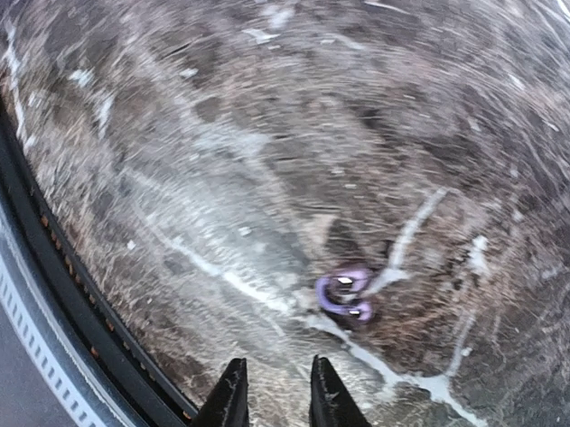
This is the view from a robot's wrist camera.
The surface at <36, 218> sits 18cm from the camera.
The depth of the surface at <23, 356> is 19cm.
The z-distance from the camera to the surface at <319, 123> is 14cm.
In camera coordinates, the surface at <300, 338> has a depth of 14cm.
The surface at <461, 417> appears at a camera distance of 12cm.
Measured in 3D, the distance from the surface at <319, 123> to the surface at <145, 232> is 11cm.
